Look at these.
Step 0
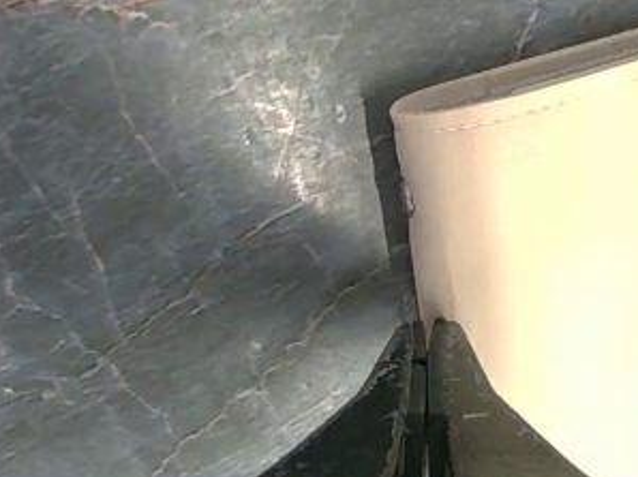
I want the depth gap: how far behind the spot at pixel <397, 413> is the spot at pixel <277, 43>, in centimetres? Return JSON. {"result_cm": 2.9}
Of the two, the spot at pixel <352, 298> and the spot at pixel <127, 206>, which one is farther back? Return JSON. {"result": "spot at pixel <352, 298>"}
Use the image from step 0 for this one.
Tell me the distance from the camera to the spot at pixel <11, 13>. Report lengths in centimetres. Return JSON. {"result_cm": 11.7}
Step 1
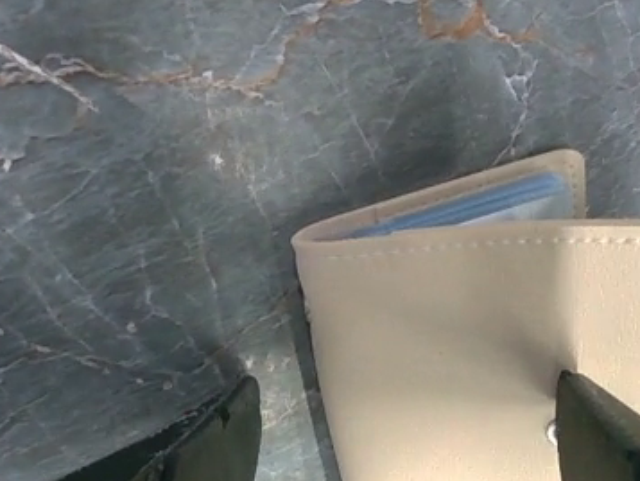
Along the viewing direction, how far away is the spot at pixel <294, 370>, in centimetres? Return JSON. {"result_cm": 15.7}
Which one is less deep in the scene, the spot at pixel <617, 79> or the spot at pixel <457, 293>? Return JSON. {"result": "spot at pixel <457, 293>"}
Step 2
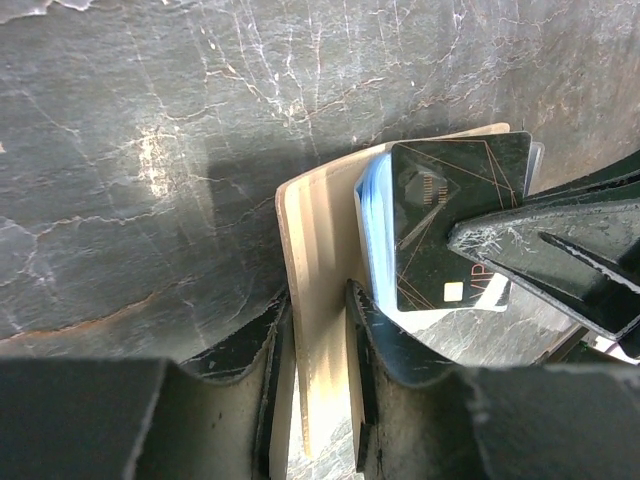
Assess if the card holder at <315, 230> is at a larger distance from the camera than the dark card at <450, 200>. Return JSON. {"result": false}
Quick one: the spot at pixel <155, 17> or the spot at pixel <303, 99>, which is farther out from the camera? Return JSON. {"result": "spot at pixel <303, 99>"}
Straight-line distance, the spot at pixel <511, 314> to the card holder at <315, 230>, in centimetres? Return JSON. {"result_cm": 25.8}
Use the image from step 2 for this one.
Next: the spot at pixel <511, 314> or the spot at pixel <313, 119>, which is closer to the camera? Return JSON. {"result": "spot at pixel <313, 119>"}
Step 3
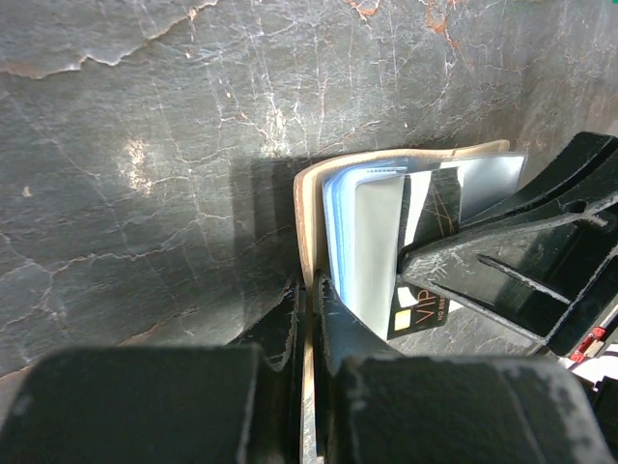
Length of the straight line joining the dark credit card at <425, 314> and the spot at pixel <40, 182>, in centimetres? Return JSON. {"result_cm": 17.0}
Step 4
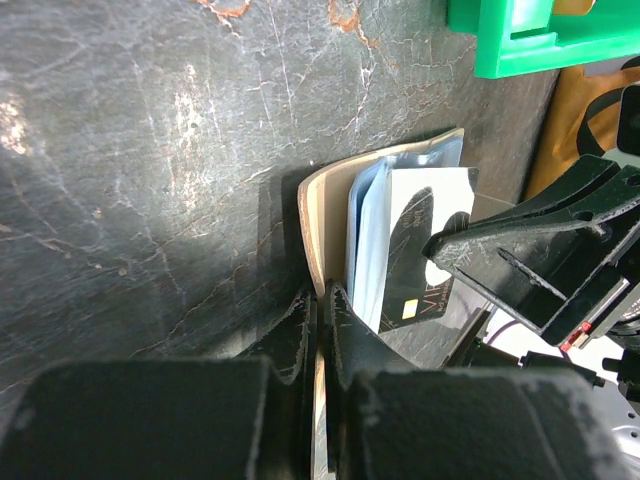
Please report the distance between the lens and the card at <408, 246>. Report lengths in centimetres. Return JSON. {"result_cm": 18.6}
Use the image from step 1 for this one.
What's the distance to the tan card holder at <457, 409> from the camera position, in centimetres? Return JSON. {"result_cm": 14.8}
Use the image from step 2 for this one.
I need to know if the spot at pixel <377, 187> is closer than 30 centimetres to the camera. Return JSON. {"result": true}
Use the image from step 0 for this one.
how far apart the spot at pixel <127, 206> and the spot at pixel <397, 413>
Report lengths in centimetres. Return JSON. {"result_cm": 5.5}
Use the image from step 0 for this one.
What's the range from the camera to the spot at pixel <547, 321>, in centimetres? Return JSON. {"result_cm": 14.8}
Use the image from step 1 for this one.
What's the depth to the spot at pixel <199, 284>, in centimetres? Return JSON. {"result_cm": 14.3}
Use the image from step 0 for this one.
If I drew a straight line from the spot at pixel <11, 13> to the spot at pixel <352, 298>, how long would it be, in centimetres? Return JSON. {"result_cm": 7.1}
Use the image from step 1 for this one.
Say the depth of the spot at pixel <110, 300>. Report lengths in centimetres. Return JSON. {"result_cm": 13.7}
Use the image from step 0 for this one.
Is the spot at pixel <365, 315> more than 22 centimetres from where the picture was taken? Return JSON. {"result": false}
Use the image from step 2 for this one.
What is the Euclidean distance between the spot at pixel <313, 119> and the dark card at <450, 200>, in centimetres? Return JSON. {"result_cm": 6.9}
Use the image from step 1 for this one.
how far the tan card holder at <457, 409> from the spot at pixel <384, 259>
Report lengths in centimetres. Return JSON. {"result_cm": 3.9}
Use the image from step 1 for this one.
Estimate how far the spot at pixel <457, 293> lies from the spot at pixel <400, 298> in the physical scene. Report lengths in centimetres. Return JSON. {"result_cm": 1.1}
